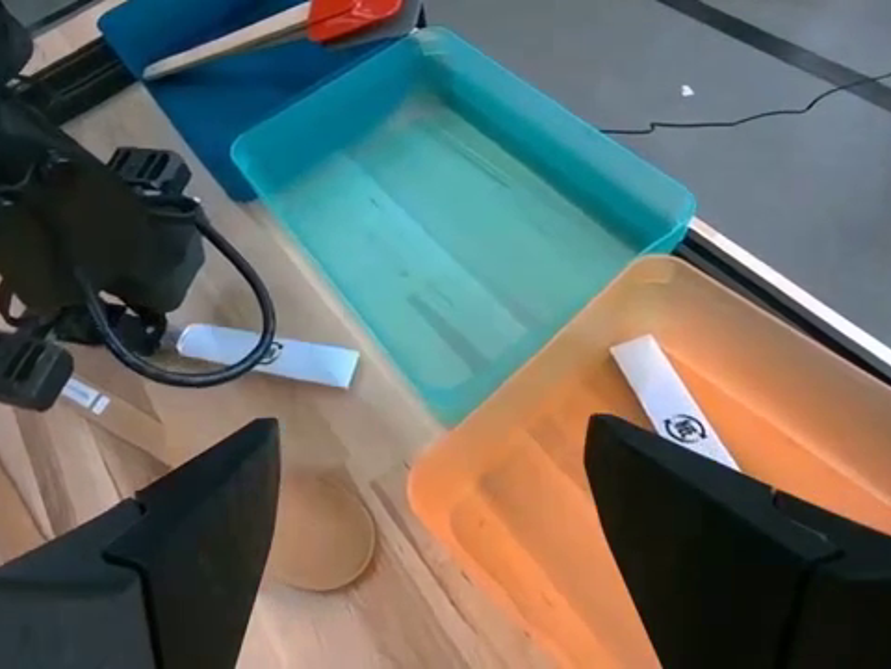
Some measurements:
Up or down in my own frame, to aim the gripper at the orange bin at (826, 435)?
Down.

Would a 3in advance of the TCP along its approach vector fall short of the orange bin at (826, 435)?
Yes.

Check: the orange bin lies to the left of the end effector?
No.

